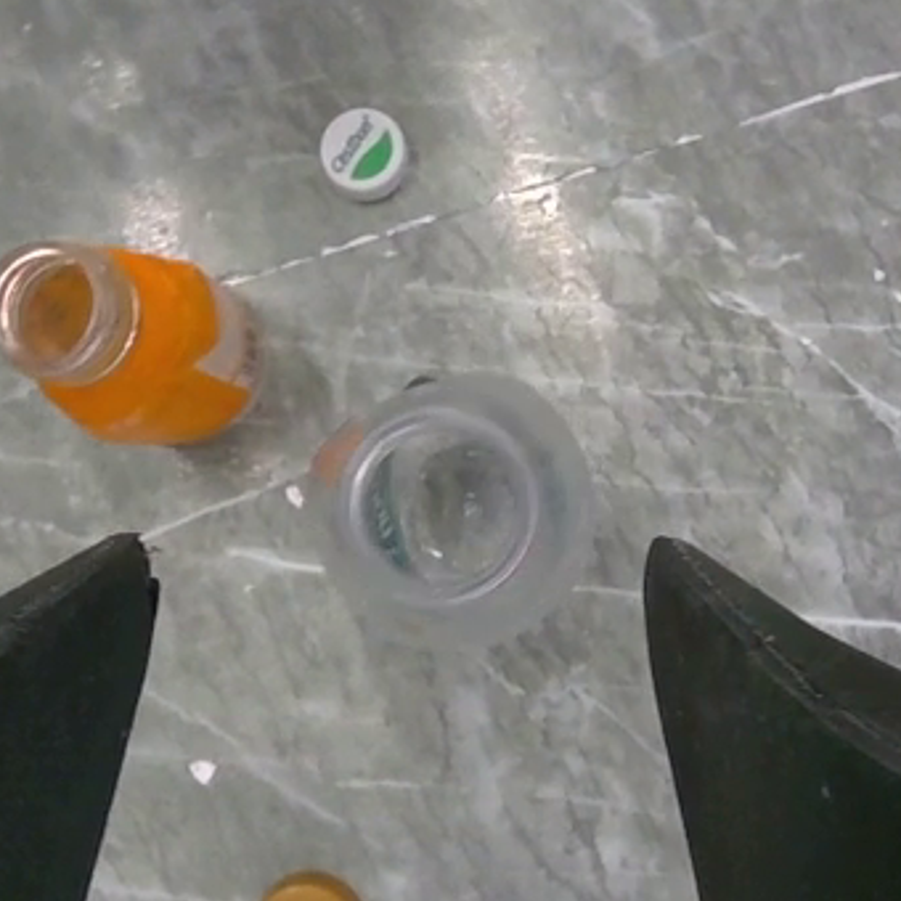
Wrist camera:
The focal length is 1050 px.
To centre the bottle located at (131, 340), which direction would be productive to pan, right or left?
left

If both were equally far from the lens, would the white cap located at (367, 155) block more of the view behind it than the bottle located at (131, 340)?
no

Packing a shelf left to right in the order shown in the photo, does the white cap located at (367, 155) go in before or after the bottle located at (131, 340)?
after

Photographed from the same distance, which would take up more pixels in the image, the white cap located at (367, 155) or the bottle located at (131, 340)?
the bottle

